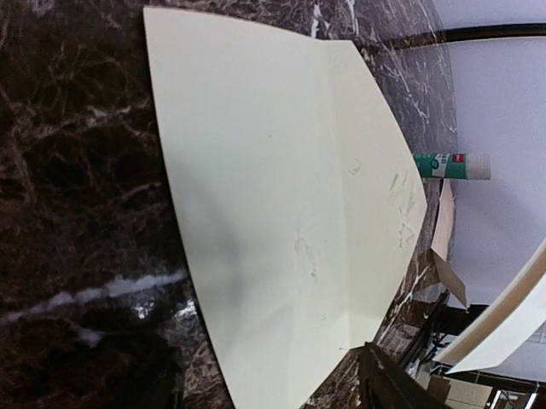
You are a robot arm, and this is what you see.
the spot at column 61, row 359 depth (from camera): 0.07 meters
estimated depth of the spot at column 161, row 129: 0.09 meters
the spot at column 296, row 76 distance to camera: 0.14 meters
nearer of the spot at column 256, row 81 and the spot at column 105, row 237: the spot at column 105, row 237
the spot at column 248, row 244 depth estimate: 0.12 meters
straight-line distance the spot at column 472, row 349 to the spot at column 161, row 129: 0.21 meters
